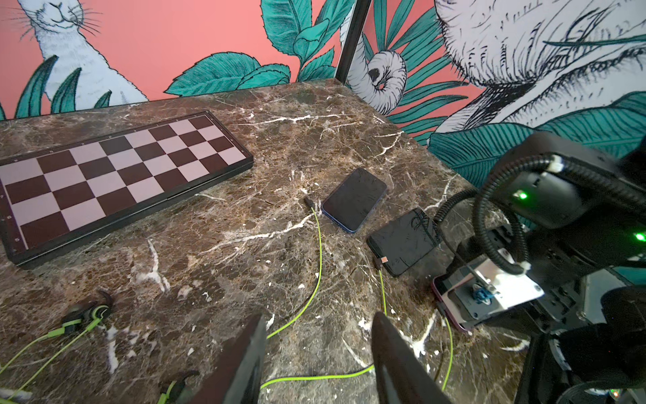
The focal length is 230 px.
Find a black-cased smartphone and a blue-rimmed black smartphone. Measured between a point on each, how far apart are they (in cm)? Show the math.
Black-cased smartphone: pixel (405, 241), depth ≈ 38.2 cm
Blue-rimmed black smartphone: pixel (353, 199), depth ≈ 41.2 cm
Gap in the image plane ≈ 10.7 cm
Depth gap = 41.2 - 38.2 = 3.0 cm
Straight-line distance = √(gap in the image plane² + depth gap²) = √(10.7² + 3.0²) = 11.1 cm
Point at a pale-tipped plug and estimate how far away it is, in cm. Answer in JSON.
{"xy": [383, 260], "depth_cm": 34.1}
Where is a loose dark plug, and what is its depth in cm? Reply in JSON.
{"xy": [308, 202], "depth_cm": 38.4}
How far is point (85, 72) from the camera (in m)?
0.396
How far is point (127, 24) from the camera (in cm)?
39.3
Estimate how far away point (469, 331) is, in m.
0.317
